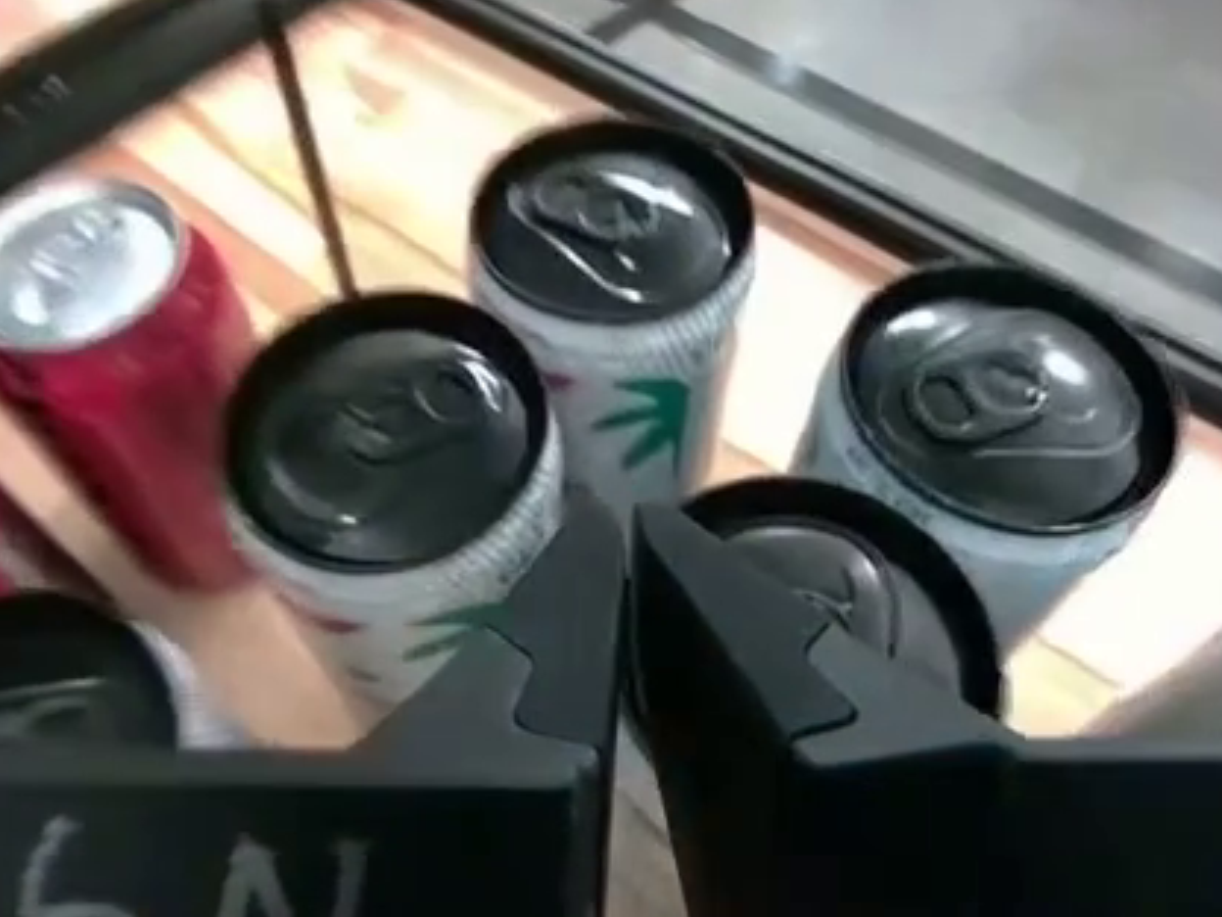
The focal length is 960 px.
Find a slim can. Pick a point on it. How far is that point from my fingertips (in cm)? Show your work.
Where the fingertips would meet: pixel (643, 555), depth ≈ 10.9 cm
Slim can: pixel (609, 216), depth ≈ 18.1 cm
Forward = object depth - fingertip depth = 18.1 - 10.9 = 7.2 cm
Right of the fingertips ≈ 0.1 cm
Down from the fingertips ≈ -5.2 cm
Distance = √(forward² + right² + down²) = √(7.2² + 0.1² + (-5.2)²) = 8.9 cm
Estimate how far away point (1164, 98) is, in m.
1.800
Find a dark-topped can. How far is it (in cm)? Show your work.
Location: (997, 410)
Opposite edges: (858, 311), (1125, 537)
Size in pixels = √((1125 - 858)² + (537 - 311)²) = 350 px
Real size ≈ 5.3 cm
Distance from the camera = focal length · real size / size in pixels = 960 · 5.3 / 350 = 14.5 cm
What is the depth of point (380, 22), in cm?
55.8
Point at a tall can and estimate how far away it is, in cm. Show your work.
Location: (95, 307)
Opposite edges: (53, 454), (234, 291)
Size in pixels = √((234 - 53)² + (454 - 291)²) = 244 px
Real size ≈ 5.8 cm
Distance from the camera = focal length · real size / size in pixels = 960 · 5.8 / 244 = 22.8 cm
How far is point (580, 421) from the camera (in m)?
0.186
